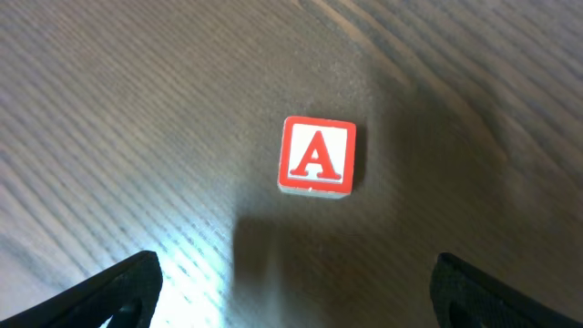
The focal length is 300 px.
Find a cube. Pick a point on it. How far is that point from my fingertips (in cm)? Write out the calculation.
Where the fingertips would meet: pixel (290, 269), depth ≈ 9.5 cm
Cube: pixel (319, 140), depth ≈ 12.3 cm
Ahead = object depth − fingertip depth = 12.3 − 9.5 = 2.8 cm
Right of the fingertips ≈ 1.2 cm
Down from the fingertips ≈ -4.4 cm
Total distance = √(ahead² + right² + down²) = √(2.8² + 1.2² + (-4.4)²) = 5.4 cm
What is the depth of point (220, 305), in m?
0.139
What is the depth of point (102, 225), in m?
0.145
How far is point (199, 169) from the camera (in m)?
0.151
